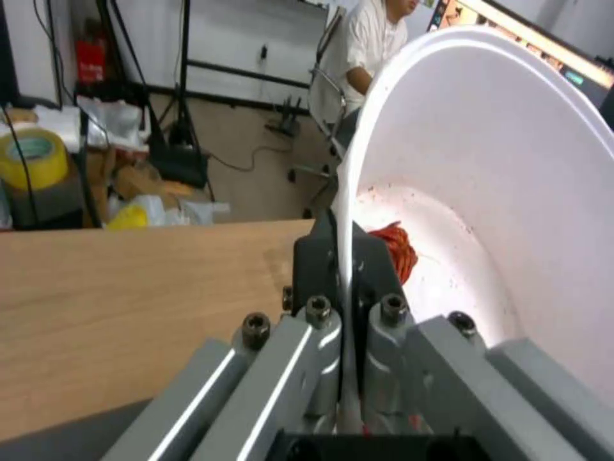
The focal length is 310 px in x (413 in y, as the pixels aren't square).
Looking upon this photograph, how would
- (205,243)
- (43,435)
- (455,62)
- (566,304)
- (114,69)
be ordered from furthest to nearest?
(114,69) > (205,243) > (43,435) > (566,304) > (455,62)

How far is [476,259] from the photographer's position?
22.7 cm

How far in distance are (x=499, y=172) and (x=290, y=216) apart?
6.487ft

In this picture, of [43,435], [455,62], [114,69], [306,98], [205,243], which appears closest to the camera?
[455,62]

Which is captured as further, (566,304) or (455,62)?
(566,304)

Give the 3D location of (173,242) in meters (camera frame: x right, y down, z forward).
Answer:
(-0.252, 0.015, 0.588)

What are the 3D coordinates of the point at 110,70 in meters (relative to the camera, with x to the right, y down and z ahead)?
(-1.333, -0.833, 2.099)

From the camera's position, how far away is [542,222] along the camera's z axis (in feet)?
0.693

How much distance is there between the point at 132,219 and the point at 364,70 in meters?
1.311

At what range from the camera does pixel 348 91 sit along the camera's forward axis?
5.965 ft

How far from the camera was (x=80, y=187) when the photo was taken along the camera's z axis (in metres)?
0.773

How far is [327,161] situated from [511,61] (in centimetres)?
263.2

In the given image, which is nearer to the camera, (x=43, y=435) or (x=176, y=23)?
(x=43, y=435)

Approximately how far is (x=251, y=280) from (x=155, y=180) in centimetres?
138.9

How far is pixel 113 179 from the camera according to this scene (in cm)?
158.8

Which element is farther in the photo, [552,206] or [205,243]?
[205,243]

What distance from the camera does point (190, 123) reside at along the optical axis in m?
2.007

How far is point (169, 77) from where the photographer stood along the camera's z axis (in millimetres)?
2525

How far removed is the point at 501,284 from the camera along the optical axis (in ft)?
0.748

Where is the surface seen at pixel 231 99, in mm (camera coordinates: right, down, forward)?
(-674, -901, 2800)

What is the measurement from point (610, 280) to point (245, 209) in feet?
6.451

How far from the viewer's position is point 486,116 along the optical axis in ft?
0.657

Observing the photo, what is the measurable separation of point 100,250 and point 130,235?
5.3 cm
